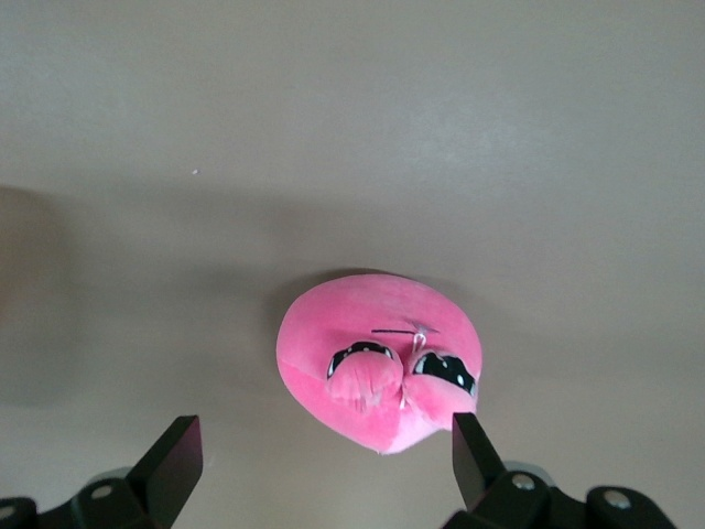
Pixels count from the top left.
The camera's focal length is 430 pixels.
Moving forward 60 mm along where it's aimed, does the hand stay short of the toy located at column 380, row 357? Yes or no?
Yes

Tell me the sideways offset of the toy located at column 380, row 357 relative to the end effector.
Right by 0.030 m

